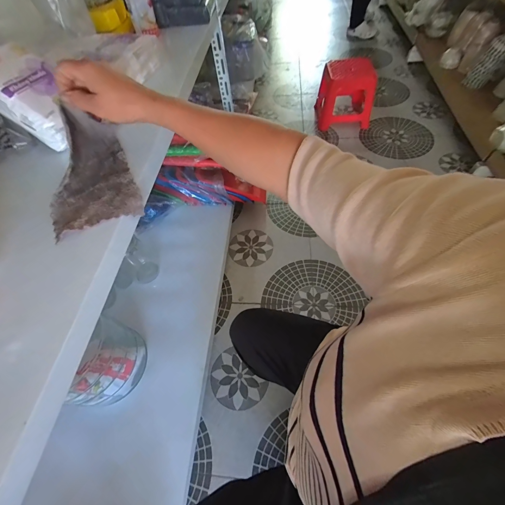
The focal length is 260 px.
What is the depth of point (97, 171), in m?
0.319
